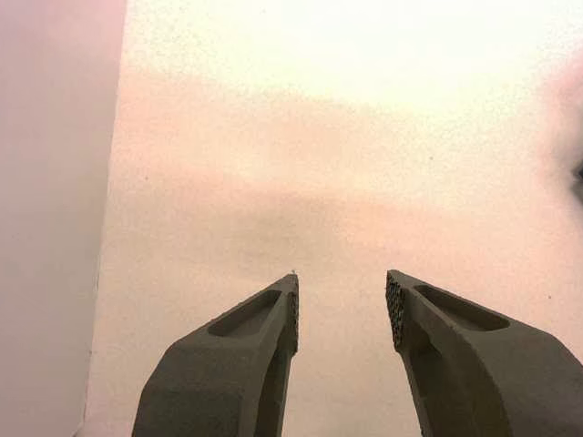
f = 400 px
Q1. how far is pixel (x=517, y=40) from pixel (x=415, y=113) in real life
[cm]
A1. 11.1 centimeters.

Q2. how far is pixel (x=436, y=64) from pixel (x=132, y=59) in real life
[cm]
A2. 25.1 centimeters.

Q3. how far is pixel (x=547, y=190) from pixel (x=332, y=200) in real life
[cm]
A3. 19.6 centimeters.

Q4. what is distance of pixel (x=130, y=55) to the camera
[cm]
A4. 32.4 centimeters.

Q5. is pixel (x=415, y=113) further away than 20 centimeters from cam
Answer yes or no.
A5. Yes.

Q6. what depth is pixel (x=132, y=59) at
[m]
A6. 0.325 meters.

